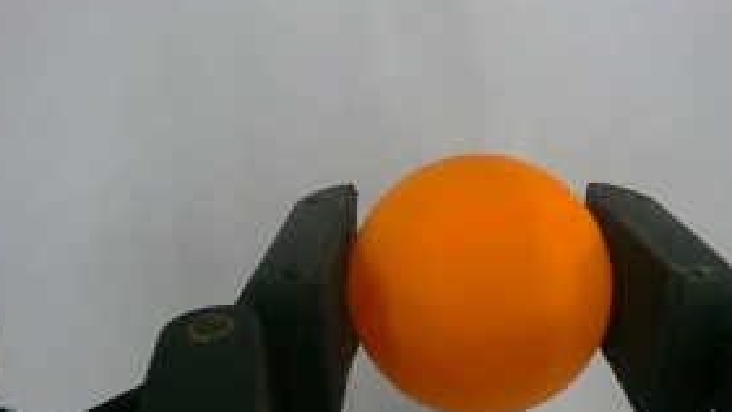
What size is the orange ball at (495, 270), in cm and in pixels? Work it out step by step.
Physical span ≈ 4.3 cm
Opposite edges: (388, 378), (572, 193)
Span in the image = sqrt((572 - 388)^2 + (378 - 193)^2) = 261 px
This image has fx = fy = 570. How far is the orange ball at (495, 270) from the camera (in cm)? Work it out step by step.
Depth = focal length * physical span / span in the image = 570 * 4.3 / 261 = 9.4 cm
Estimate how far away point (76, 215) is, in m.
0.185
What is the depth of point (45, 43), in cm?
19.1
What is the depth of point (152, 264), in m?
0.182
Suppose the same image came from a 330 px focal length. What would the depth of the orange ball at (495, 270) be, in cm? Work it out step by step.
Depth = focal length * physical span / span in the image = 330 * 4.3 / 261 = 5.4 cm
